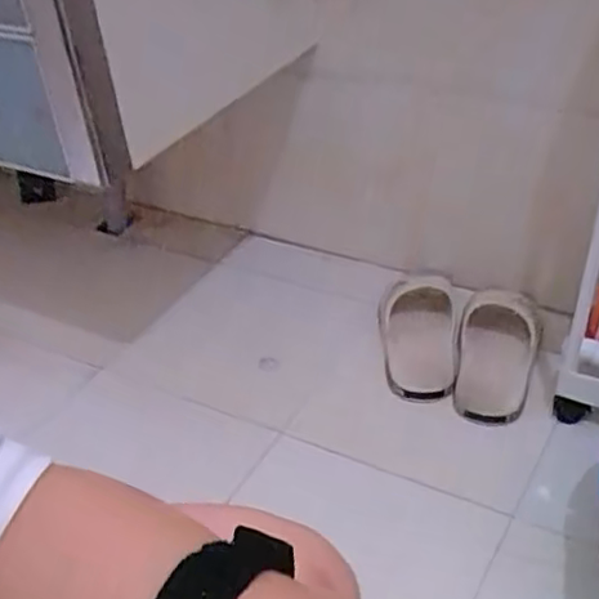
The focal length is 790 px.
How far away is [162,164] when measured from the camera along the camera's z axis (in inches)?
54.13

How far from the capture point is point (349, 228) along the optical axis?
4.168 feet

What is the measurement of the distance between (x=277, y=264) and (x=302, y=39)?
0.332 meters

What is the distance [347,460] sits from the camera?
3.149 ft

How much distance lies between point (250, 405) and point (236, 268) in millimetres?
278

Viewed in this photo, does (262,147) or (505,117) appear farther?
(262,147)

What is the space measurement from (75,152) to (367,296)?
49.1 centimetres

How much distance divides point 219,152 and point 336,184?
0.210 m

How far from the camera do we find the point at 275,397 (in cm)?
110.1

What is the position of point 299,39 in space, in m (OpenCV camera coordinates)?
(-0.001, -0.333, 1.085)

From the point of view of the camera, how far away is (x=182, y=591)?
0.705ft

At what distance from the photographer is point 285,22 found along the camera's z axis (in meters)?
1.076

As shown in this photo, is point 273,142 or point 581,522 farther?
point 273,142

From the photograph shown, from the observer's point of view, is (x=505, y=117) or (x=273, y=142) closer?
(x=505, y=117)

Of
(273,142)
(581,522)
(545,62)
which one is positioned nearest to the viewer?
(581,522)

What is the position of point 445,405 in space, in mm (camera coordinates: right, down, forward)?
(184, 136, 992)

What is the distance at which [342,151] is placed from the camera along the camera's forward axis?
1.198m

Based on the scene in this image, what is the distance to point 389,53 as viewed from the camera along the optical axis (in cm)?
102.7

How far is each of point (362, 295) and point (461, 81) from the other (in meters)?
0.316

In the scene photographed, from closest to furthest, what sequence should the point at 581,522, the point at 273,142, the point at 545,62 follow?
1. the point at 581,522
2. the point at 545,62
3. the point at 273,142

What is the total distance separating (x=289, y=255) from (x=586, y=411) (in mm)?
523

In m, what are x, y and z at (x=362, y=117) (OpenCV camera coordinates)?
(0.086, -0.244, 1.132)

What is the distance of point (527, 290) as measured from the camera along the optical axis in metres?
1.123
